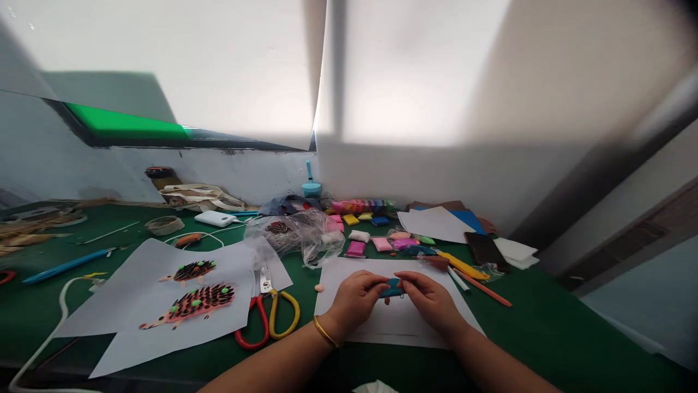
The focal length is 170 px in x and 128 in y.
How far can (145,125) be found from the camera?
0.61 m

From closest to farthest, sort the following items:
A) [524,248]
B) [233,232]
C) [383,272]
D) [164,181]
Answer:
[383,272]
[524,248]
[233,232]
[164,181]

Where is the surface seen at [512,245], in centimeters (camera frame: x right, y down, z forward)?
(52.2, 18.8, 53.1)

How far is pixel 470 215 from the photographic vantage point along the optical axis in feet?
2.29

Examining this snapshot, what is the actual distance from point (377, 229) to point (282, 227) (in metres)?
0.33

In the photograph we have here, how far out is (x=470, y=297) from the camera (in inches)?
15.18

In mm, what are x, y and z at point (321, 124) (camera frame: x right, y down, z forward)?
(-67, -332, 580)

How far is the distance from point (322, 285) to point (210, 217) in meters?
0.56

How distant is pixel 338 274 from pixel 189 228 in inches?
24.07

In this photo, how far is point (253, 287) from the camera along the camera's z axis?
1.320 feet

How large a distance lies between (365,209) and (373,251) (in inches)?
9.31

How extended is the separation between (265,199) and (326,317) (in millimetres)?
683

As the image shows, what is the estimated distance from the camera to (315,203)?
25.37 inches

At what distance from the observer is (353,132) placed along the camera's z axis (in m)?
0.58

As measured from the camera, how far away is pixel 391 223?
2.163 ft

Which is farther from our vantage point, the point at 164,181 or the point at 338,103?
the point at 164,181

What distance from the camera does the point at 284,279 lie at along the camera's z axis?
428mm

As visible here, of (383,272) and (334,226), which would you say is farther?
(334,226)

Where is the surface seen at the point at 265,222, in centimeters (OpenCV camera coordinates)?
(-21.8, 8.6, 49.2)

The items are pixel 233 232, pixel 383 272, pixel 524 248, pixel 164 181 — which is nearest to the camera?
pixel 383 272

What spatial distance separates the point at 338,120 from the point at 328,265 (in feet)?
1.93

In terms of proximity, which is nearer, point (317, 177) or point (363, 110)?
point (363, 110)

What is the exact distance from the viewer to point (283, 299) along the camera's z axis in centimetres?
37.9
